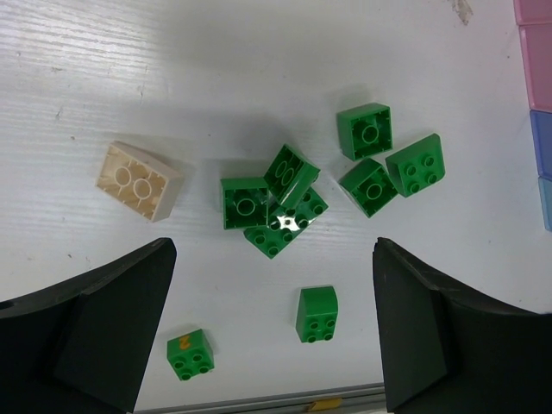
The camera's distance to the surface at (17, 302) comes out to 8.1 centimetres.
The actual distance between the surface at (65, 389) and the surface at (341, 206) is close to 23.3 centimetres.
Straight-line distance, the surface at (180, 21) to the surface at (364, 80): 12.9 centimetres.
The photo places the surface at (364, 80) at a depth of 24.3 centimetres.
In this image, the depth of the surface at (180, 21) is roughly 19.9 centimetres.
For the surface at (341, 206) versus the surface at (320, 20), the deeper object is the surface at (341, 206).
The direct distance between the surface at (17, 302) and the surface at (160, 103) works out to 16.1 centimetres.
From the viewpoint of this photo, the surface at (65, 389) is 8.0 centimetres away.
